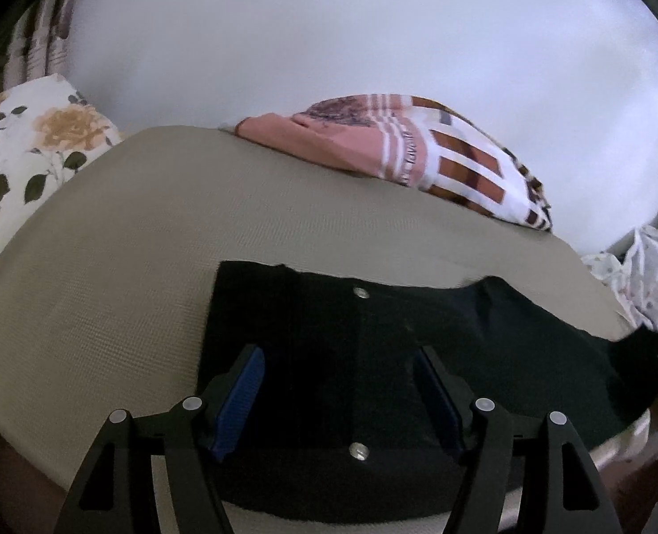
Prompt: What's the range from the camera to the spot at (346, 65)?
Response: 18.7in

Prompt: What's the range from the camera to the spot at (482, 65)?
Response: 16.1in

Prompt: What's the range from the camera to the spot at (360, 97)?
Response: 21.0in

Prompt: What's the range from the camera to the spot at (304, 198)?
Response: 14.7in

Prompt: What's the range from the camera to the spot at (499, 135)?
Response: 21.3in

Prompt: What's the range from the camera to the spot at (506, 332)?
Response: 9.6in

